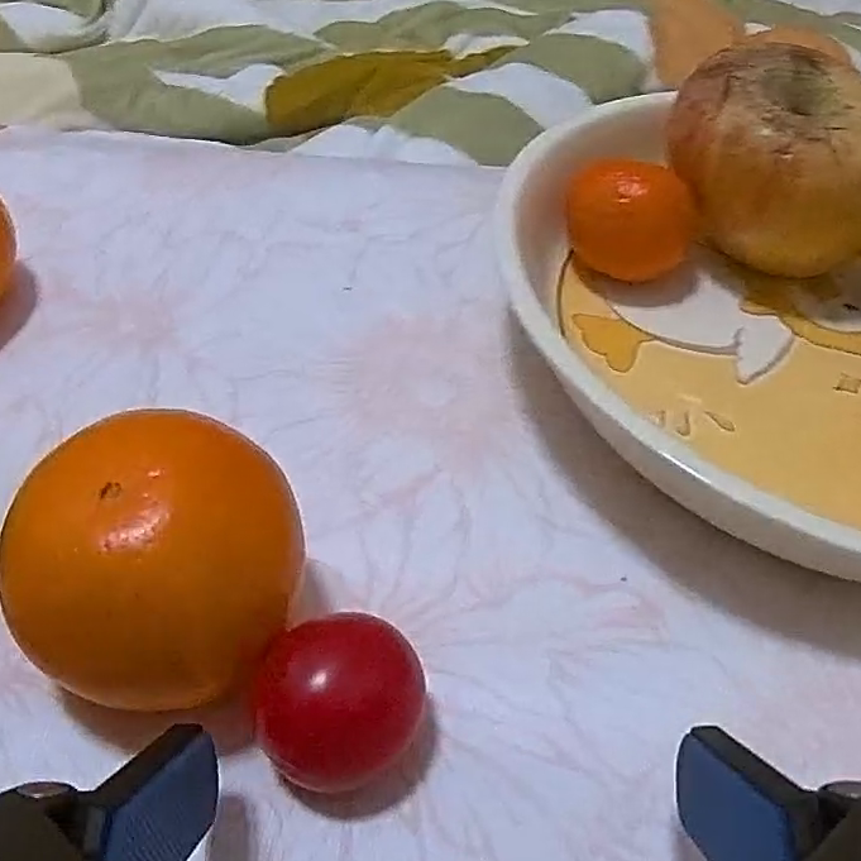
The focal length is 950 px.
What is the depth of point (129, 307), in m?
0.262
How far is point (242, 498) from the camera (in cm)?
16.5
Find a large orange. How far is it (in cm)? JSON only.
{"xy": [149, 546], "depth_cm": 15.6}
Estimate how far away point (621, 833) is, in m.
0.171
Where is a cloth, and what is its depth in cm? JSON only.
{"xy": [317, 10], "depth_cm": 82.2}
